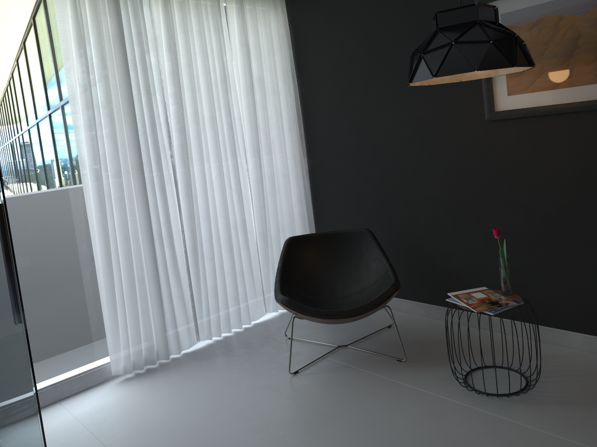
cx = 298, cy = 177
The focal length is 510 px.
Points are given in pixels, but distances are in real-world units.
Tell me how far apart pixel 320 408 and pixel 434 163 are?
5.55 feet

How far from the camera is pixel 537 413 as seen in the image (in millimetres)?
2346

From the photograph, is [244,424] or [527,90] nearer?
[244,424]

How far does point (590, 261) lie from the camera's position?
9.13 ft

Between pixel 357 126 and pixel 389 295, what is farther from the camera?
pixel 357 126

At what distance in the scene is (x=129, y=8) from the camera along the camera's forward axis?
130 inches

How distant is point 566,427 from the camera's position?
2220 mm

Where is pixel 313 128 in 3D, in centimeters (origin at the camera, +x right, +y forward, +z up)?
(13, 419, 40)

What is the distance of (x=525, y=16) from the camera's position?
112 inches

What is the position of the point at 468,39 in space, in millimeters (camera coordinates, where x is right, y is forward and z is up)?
(755, 2288, 613)

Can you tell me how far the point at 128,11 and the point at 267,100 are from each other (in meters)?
1.22

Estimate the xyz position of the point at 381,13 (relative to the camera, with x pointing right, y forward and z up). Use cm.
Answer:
(57, 355, 113)

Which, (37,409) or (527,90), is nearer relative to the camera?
(37,409)

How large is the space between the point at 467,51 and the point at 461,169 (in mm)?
1159

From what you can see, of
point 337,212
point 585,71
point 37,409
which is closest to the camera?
point 37,409

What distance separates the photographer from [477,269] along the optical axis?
329cm

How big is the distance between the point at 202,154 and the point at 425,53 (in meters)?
1.78

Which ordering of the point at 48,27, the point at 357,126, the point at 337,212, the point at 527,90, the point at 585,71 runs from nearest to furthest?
the point at 585,71 → the point at 527,90 → the point at 48,27 → the point at 357,126 → the point at 337,212

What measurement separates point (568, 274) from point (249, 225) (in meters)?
2.15

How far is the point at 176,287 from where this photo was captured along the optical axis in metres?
3.47

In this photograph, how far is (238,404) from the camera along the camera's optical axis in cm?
274

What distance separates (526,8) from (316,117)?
179 centimetres

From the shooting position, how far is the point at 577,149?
2.75m
